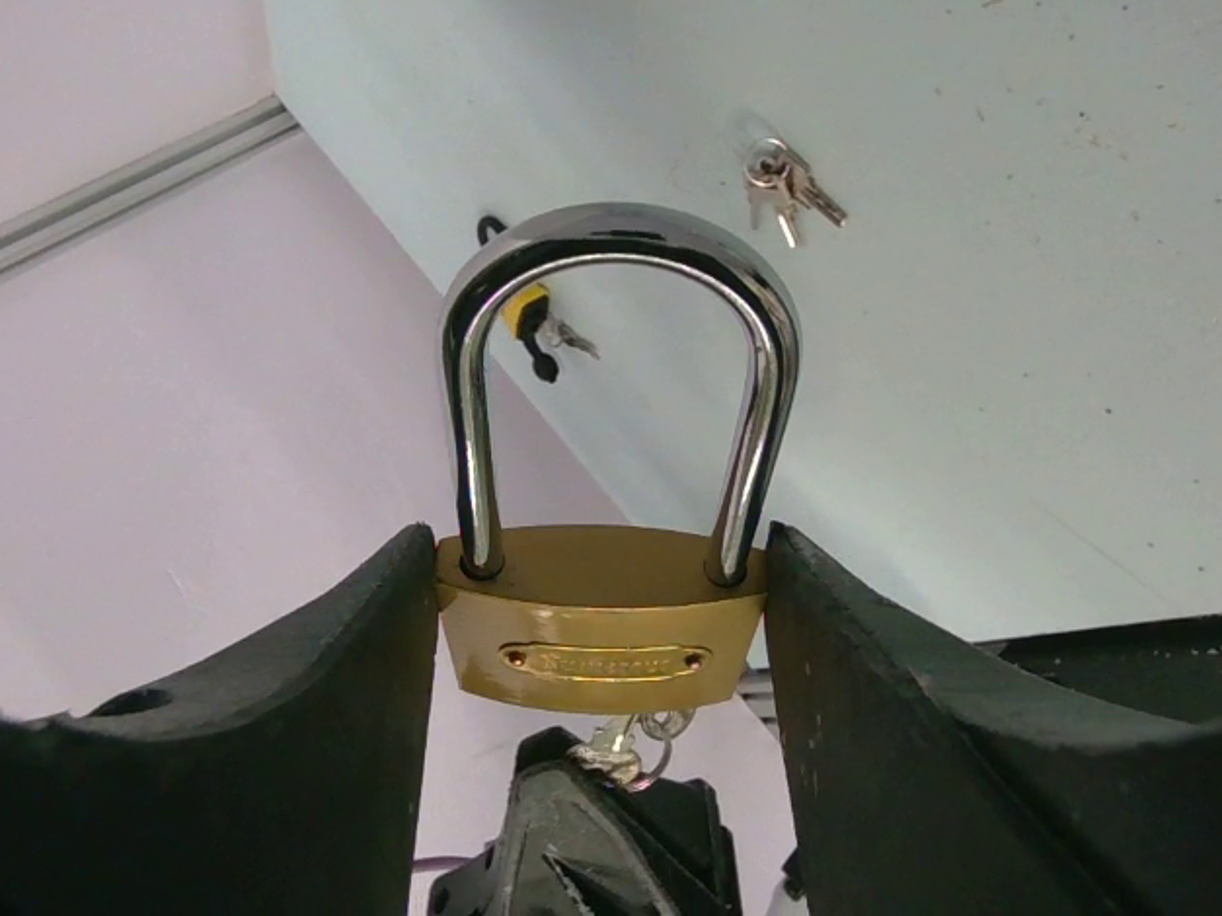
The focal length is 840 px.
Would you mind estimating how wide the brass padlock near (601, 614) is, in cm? About 4.9 centimetres
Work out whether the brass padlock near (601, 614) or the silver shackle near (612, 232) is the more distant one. The brass padlock
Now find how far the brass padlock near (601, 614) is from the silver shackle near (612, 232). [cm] About 6.3 centimetres
